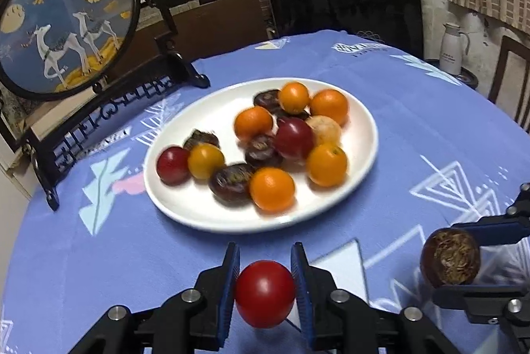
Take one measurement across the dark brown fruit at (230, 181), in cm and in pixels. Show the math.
Actual span ≈ 3.7 cm
Edges: (227, 204), (233, 164)
Span in the image = √((233 − 227)² + (204 − 164)²) = 40 px
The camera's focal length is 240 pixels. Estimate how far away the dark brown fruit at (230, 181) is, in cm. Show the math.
Depth = focal length × actual span / span in the image = 240 × 3.7 / 40 = 22.2 cm
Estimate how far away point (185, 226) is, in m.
0.23
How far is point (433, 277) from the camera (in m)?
0.10
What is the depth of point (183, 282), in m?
0.19
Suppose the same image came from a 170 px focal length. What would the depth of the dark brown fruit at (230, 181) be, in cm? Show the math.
Depth = focal length × actual span / span in the image = 170 × 3.7 / 40 = 15.7 cm
